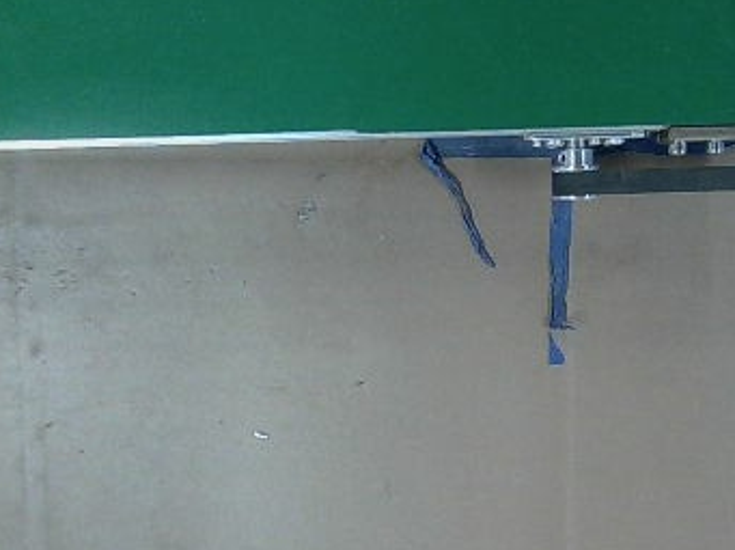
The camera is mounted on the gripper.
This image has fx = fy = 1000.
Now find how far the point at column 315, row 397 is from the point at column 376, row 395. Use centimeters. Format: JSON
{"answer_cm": 2.8}
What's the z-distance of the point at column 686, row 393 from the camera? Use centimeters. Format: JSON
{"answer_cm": 45.9}
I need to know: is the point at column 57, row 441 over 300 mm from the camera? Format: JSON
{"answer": true}
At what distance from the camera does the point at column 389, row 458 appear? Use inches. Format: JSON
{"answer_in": 18.6}
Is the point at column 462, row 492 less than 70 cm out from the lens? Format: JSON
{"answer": true}
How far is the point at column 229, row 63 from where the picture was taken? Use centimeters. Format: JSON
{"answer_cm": 39.3}
